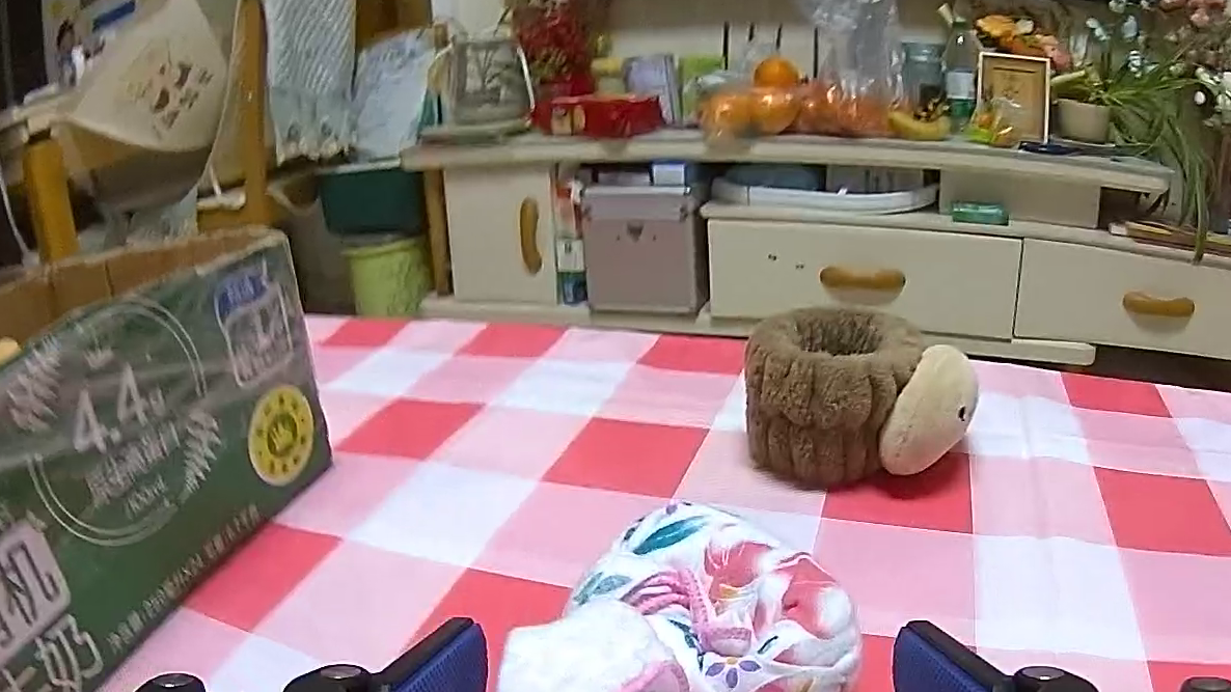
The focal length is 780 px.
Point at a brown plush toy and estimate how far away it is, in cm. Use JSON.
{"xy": [848, 393], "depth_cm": 25.0}
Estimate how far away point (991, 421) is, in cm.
32.2
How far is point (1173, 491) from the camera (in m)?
0.268
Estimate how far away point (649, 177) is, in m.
1.208
